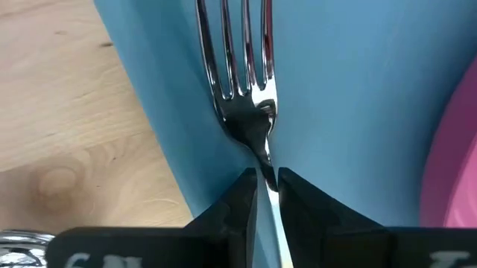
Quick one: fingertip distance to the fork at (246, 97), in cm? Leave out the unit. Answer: 3.8
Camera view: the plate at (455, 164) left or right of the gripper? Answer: right
